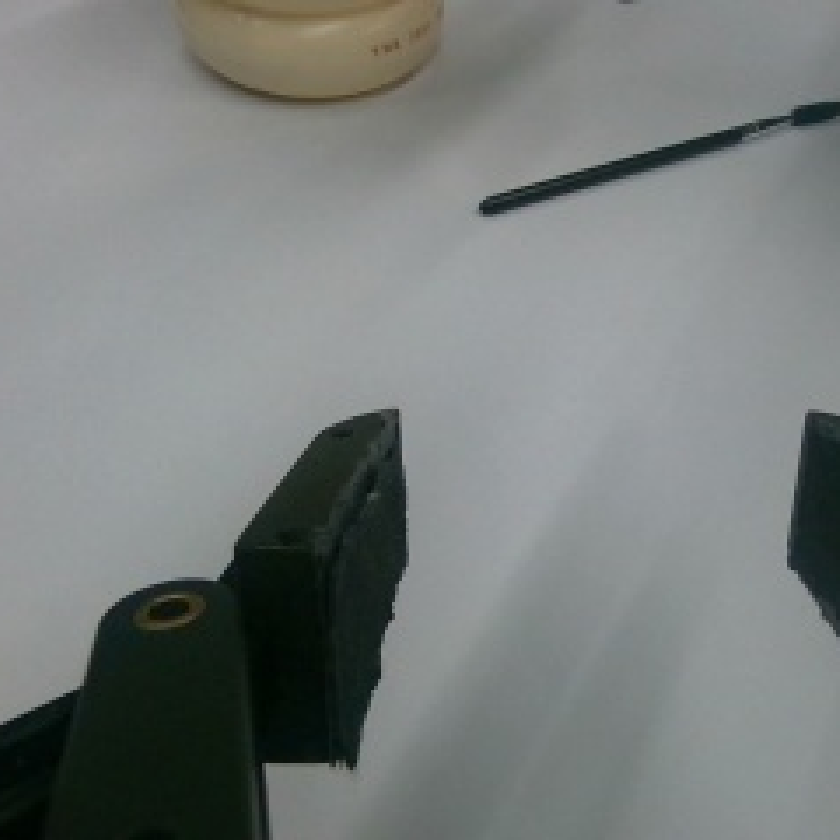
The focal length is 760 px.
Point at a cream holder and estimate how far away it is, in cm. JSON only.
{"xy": [309, 40], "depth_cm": 26.5}
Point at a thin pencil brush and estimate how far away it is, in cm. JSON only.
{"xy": [659, 159], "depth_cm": 28.3}
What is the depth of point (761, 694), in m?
0.175
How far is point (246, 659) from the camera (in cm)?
6.1
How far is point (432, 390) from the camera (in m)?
0.216
